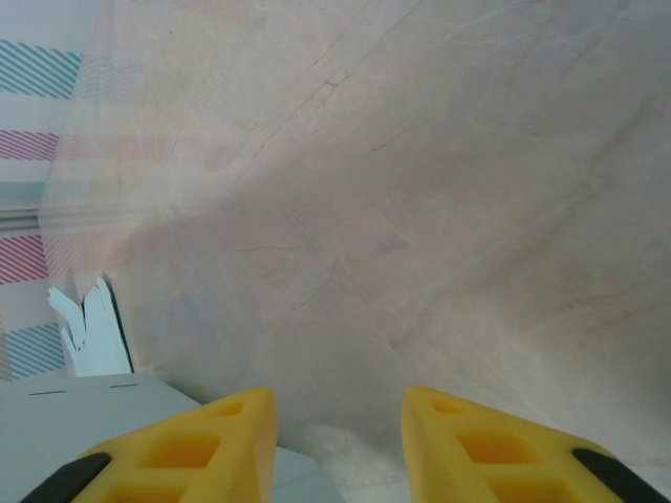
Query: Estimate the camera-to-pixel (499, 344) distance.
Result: Roughly 11.1 cm.
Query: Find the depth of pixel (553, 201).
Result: Its depth is about 9.6 cm.
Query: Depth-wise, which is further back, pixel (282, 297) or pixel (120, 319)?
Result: Pixel (120, 319).
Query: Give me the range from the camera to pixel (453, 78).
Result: About 11.1 cm from the camera.
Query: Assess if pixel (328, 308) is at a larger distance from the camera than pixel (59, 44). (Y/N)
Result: N
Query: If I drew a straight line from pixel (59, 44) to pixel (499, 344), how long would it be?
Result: I'd say 45.8 cm.
